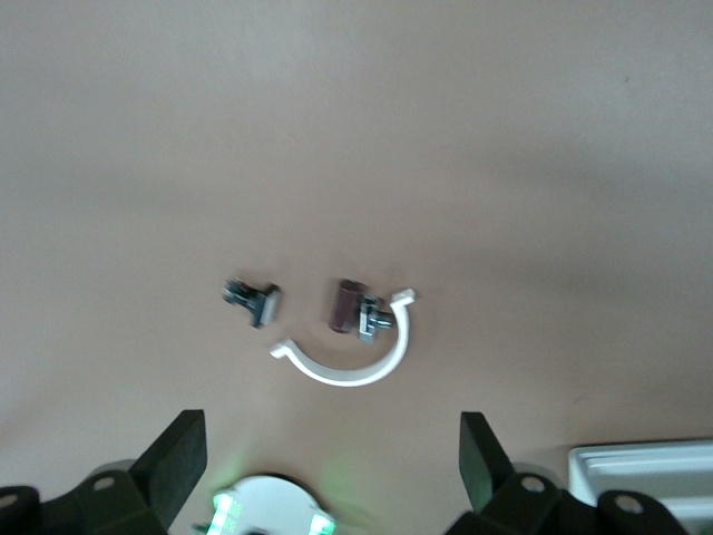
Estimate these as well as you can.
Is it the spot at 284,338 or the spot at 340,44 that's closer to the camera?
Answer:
the spot at 340,44
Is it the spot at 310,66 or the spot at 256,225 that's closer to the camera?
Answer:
the spot at 310,66
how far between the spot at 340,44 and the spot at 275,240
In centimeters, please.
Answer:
22.5 cm
